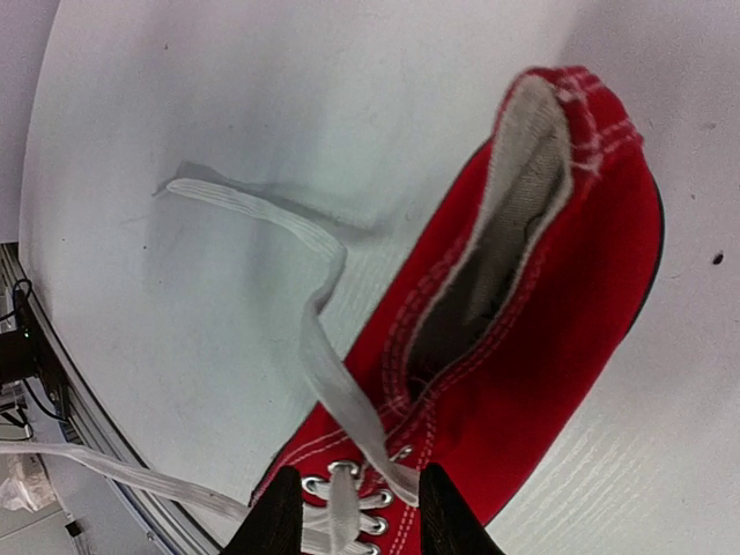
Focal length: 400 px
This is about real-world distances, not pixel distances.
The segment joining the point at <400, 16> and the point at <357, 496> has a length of 170 mm.
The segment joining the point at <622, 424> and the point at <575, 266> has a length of 80 mm.
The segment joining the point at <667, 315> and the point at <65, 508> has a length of 990 mm.
